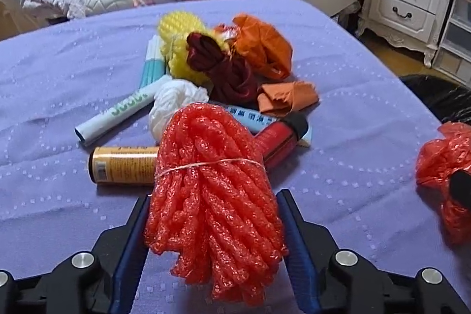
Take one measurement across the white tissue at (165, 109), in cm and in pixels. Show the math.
True span ≈ 4.1 cm
Opposite edges: (148, 124), (194, 85)
Span in pixels = √((194 − 148)² + (124 − 85)²) = 60 px
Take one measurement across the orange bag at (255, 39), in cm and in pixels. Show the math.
True span ≈ 7.0 cm
Opposite edges: (234, 18), (289, 75)
Span in pixels = √((289 − 234)² + (75 − 18)²) = 79 px
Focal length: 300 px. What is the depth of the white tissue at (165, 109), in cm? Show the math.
Depth = focal length × true span ÷ span in pixels = 300 × 4.1 ÷ 60 = 20.5 cm
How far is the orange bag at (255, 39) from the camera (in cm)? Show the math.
Depth = focal length × true span ÷ span in pixels = 300 × 7.0 ÷ 79 = 26.6 cm
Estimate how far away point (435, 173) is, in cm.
15.4
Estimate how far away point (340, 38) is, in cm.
32.6
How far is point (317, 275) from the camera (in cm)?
7.0
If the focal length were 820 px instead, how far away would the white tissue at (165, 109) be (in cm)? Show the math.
Depth = focal length × true span ÷ span in pixels = 820 × 4.1 ÷ 60 = 56.0 cm
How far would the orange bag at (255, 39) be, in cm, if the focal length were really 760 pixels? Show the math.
Depth = focal length × true span ÷ span in pixels = 760 × 7.0 ÷ 79 = 67.3 cm
